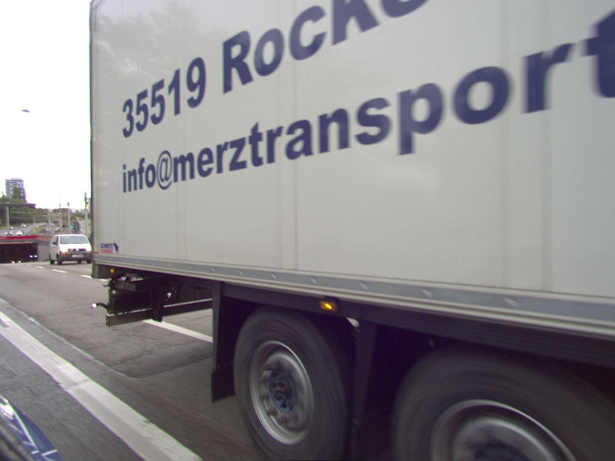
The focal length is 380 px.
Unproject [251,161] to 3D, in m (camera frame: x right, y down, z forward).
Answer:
(-0.31, -0.38, 2.18)

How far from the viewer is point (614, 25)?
1.09 m

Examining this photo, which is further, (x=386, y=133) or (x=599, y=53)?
(x=386, y=133)

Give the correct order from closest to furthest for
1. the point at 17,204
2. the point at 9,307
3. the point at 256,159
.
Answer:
the point at 256,159 → the point at 9,307 → the point at 17,204

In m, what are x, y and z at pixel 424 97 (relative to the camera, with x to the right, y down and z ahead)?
(0.47, -0.52, 1.51)

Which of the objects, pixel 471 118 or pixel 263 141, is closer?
pixel 471 118

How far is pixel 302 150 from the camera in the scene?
2131 mm

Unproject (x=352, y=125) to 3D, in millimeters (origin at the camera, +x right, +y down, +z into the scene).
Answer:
(215, -485, 1810)

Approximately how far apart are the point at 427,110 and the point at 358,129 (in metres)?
0.48

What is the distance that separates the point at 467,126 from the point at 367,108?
0.50 meters

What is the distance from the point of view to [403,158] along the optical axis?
1.48 m

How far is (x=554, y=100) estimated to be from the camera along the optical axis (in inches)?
48.9

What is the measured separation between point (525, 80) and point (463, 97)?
198mm

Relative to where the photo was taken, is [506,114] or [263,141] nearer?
[506,114]

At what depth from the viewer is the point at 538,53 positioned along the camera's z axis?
124cm

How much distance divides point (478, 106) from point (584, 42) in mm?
345

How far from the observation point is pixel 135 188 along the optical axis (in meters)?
3.55

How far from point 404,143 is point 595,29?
67cm

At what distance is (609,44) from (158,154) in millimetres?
3033

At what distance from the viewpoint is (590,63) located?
115 centimetres

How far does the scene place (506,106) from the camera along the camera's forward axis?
50.0 inches

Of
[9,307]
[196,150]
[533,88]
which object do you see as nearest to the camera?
[533,88]

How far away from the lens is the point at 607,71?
3.67 ft
